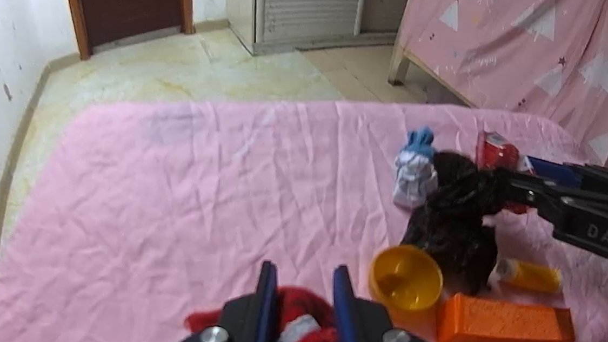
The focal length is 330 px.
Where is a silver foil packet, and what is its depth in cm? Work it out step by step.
Pixel: (415, 181)
Endpoints: (395, 169), (435, 169)
Apparent size = 435 - 395 = 40 px
Real size: about 2.7 cm
Depth = focal length * real size / apparent size = 330 * 2.7 / 40 = 22.3 cm
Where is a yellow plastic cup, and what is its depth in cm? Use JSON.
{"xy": [405, 282], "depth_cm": 17.6}
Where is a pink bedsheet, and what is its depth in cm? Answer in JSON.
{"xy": [147, 202], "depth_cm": 20.9}
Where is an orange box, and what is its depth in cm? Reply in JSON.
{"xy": [504, 324], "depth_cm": 14.7}
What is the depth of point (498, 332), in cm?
14.4
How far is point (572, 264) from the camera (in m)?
0.204
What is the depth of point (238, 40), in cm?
212.8
